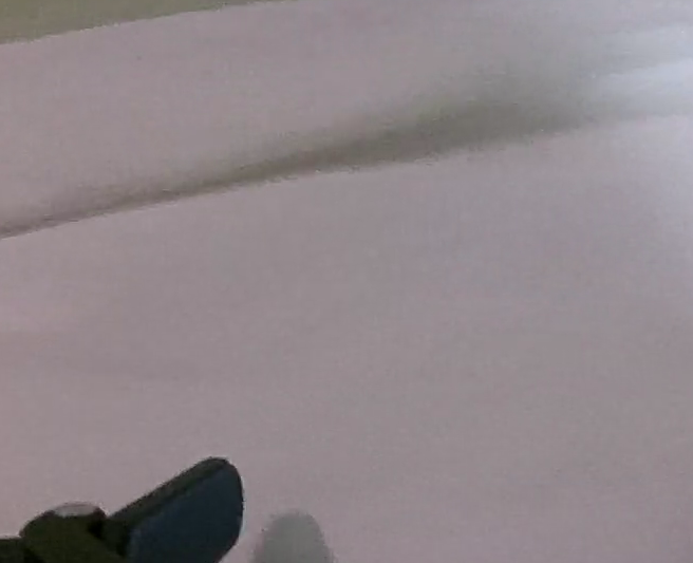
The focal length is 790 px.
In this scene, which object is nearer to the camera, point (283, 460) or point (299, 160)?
point (283, 460)

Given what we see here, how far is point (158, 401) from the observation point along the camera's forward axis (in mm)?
205

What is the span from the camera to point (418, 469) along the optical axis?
7.08 inches

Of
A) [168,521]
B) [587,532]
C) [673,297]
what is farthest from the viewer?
[673,297]

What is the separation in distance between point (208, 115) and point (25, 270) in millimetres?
86

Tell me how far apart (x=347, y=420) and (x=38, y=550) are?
11.5 cm

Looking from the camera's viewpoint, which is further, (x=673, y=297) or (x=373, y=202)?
(x=373, y=202)

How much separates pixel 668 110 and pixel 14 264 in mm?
223

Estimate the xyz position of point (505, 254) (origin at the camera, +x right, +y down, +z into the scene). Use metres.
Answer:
(0.044, -0.008, 0.217)

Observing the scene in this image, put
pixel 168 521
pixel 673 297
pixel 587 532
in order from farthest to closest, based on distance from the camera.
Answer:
pixel 673 297 → pixel 587 532 → pixel 168 521

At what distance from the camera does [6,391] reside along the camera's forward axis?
21.5 cm

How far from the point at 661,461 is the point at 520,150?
0.363ft

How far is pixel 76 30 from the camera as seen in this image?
36.3cm

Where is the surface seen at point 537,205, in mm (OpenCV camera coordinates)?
(56, -23, 226)

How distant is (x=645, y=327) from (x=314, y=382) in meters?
0.088

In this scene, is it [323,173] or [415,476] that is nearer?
[415,476]

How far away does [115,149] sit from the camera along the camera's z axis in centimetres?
27.6

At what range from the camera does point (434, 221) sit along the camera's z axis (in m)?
0.229

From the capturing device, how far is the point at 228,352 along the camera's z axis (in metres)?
0.212

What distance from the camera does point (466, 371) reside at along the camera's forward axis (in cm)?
19.6

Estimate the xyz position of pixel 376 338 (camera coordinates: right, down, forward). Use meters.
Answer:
(0.008, 0.015, 0.207)

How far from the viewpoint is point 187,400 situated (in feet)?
0.668

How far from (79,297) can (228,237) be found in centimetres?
5.0
